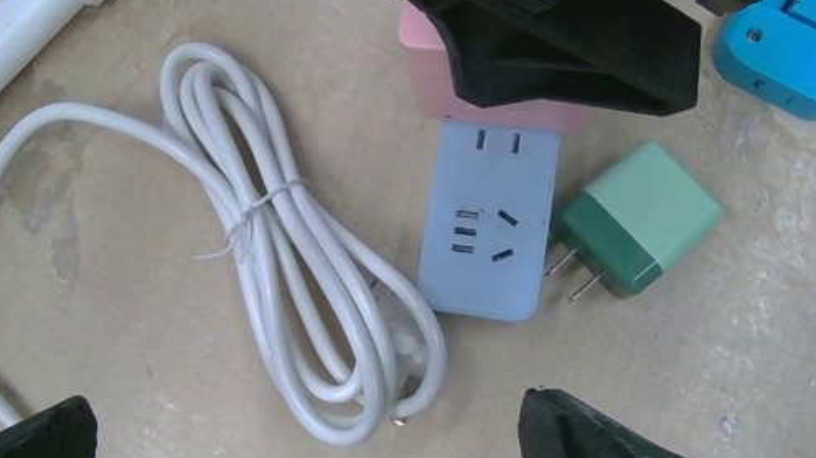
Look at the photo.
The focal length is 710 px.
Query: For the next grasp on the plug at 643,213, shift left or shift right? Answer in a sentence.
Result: Relative to the gripper, the plug at 643,213 is on the right.
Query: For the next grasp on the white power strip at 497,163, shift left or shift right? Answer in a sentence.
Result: Relative to the gripper, the white power strip at 497,163 is on the right.
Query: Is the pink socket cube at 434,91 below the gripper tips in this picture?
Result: Nope.
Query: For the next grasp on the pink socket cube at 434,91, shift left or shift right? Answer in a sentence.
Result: Relative to the gripper, the pink socket cube at 434,91 is on the right.
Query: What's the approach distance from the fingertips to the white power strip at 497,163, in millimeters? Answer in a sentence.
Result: Moving straight along its axis, the tool tip reaches the level of the white power strip at 497,163 after 124 mm.
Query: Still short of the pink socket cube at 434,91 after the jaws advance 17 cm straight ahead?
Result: Nope
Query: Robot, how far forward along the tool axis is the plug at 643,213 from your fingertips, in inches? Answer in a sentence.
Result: The approach-axis offset between the TCP and the plug at 643,213 is 4.2 in.
